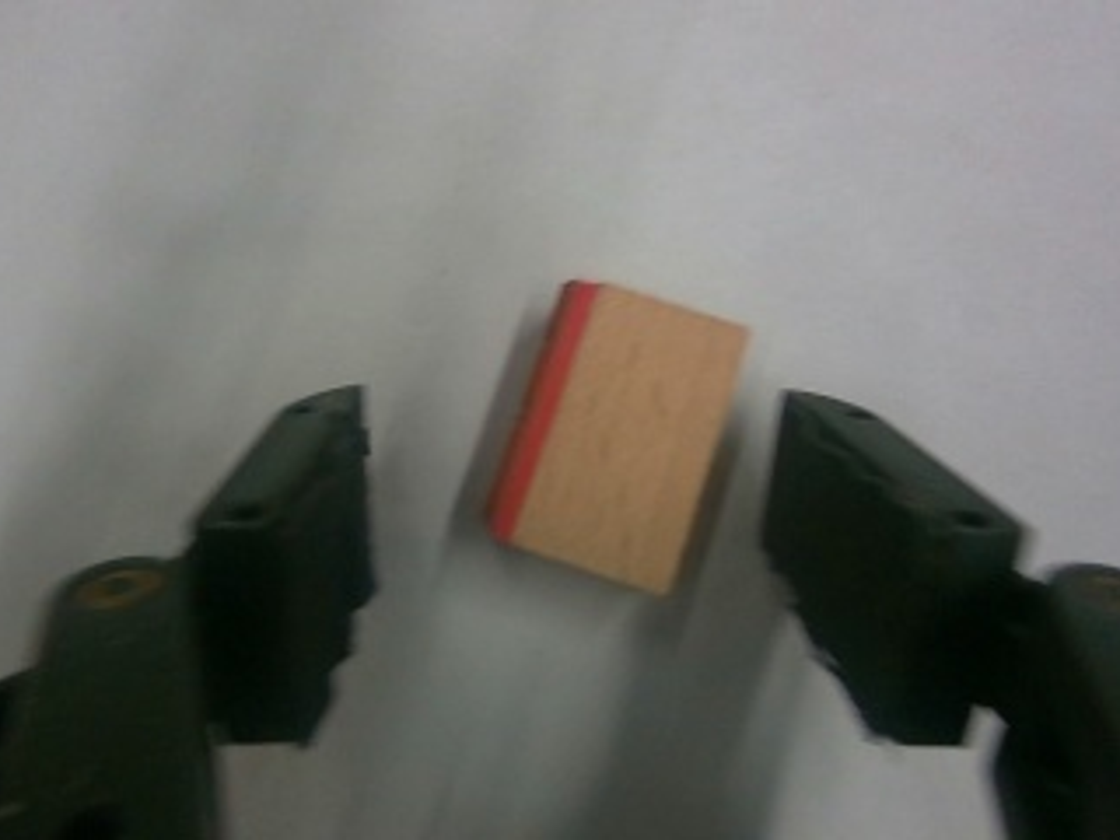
> How much is the width of the wooden block seen at 600,481, in millimeters? Answer in JSON.
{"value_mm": 24}
> How much length does the wooden block seen at 600,481 have, in millimeters? Answer in JSON.
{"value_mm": 35}
> Where along the depth axis is the wooden block seen at 600,481, counting from the camera, in millimeters? Answer in JSON.
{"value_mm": 94}
